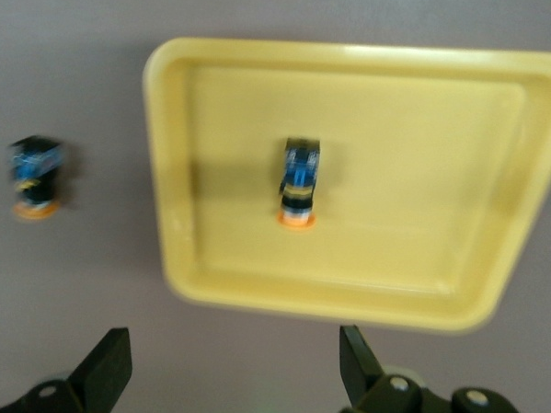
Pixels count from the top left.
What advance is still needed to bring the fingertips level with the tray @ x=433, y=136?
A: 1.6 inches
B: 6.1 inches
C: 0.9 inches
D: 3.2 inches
B
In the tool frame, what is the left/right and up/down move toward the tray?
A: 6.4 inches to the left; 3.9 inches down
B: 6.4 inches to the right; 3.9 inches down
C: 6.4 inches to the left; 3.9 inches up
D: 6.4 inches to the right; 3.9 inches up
D
